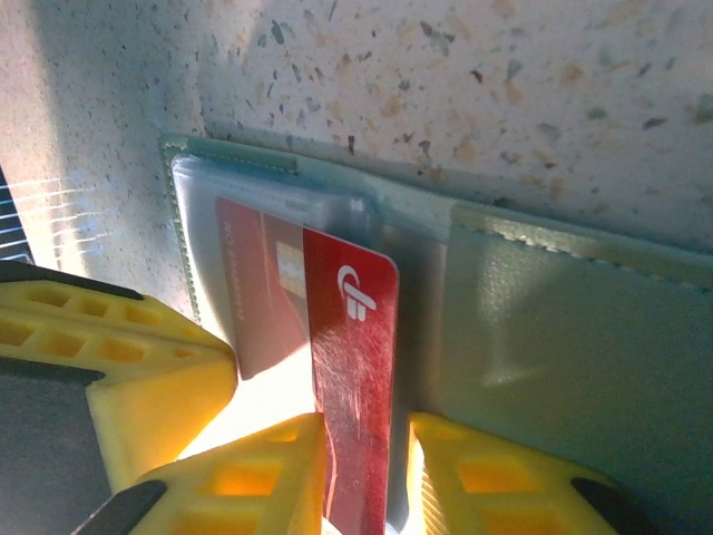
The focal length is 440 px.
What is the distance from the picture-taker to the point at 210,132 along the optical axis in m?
0.12

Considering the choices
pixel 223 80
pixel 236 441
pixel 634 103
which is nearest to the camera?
pixel 634 103

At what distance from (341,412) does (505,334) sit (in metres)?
0.04

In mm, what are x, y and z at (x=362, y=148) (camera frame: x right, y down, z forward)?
(1, -24, 83)

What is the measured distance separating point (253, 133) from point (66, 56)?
0.15 metres

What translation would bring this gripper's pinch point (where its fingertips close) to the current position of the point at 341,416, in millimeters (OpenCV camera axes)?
(-5, -3, 2)

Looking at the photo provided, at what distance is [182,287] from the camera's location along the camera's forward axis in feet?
0.59

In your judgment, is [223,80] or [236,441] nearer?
[236,441]

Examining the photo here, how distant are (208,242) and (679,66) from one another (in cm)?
10.1

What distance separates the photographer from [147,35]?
131 mm

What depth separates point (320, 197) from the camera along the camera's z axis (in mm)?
80

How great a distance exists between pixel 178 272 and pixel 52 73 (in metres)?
0.13

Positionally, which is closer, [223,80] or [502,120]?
[502,120]

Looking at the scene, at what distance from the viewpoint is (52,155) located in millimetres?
275

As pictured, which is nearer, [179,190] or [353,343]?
[353,343]

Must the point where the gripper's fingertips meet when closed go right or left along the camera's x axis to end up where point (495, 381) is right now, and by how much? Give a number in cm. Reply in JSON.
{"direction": "right", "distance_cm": 2.1}

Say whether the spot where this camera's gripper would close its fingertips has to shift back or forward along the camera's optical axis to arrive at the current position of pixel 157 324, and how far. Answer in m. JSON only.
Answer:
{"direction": "forward", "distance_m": 0.029}

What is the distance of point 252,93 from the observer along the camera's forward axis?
103 millimetres

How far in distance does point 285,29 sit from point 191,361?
80mm

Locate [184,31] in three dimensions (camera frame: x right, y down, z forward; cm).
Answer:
(-4.7, -6.4, 11.6)

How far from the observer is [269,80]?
9.7 cm

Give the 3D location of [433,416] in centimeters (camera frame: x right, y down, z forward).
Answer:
(1.5, 2.8, 8.5)

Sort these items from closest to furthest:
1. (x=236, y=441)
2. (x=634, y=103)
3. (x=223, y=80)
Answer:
(x=634, y=103) < (x=236, y=441) < (x=223, y=80)

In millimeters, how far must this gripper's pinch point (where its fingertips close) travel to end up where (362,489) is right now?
16

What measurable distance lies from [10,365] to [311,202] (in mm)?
68

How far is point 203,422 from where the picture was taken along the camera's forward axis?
115 mm

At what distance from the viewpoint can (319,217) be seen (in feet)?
0.26
